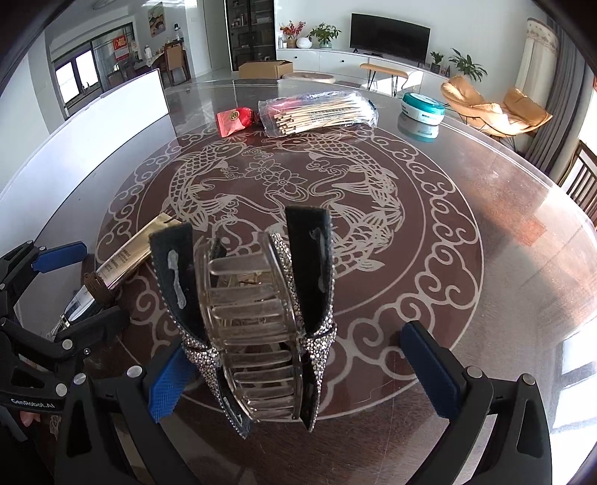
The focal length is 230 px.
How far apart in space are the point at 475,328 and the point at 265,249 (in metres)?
0.141

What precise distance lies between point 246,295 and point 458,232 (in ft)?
0.572

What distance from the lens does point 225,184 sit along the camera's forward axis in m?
0.190

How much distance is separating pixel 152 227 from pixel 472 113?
5.911ft

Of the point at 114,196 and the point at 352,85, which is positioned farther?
the point at 352,85

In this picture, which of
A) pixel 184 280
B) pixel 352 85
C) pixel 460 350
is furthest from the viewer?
pixel 352 85

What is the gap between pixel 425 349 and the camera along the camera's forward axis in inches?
3.33

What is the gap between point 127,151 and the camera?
0.259 meters

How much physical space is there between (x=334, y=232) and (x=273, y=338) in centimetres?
10.1

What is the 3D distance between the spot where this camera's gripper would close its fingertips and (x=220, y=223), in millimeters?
94

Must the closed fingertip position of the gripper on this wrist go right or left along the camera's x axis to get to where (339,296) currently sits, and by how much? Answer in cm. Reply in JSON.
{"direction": "right", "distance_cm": 2.1}

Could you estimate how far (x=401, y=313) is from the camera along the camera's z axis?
0.123 meters

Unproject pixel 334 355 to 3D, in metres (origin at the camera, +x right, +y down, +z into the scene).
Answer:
(0.017, 0.052, 0.112)

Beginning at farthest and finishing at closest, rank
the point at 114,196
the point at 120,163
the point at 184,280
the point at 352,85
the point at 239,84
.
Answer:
1. the point at 352,85
2. the point at 239,84
3. the point at 120,163
4. the point at 114,196
5. the point at 184,280

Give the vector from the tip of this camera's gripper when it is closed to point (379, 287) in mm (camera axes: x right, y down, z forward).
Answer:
(46, -18, 5)

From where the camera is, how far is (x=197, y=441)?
0.082 metres

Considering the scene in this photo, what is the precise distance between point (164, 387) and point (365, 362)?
0.096 m

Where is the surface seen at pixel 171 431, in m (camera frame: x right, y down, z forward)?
(-0.072, 0.096, 0.083)

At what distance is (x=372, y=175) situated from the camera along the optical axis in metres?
0.195

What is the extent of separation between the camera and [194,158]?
0.220 meters

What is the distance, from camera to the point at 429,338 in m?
0.090

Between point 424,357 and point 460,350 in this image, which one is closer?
point 424,357

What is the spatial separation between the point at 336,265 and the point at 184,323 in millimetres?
99

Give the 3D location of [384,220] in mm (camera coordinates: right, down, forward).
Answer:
(62, -27, 164)

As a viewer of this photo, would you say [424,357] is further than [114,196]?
No

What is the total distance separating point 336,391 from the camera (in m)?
0.101

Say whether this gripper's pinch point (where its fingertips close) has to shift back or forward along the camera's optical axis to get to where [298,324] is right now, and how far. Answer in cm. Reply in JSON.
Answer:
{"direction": "back", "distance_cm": 5.6}
